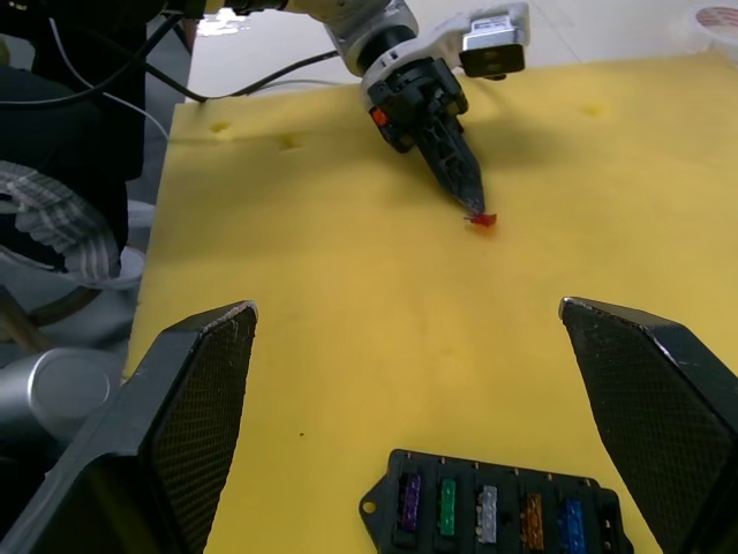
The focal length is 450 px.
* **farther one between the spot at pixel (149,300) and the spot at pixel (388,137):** the spot at pixel (388,137)
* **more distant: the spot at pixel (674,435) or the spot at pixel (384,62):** the spot at pixel (384,62)
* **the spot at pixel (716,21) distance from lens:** 0.479 meters
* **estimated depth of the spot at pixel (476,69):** 0.318 meters
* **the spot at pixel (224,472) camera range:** 0.081 meters
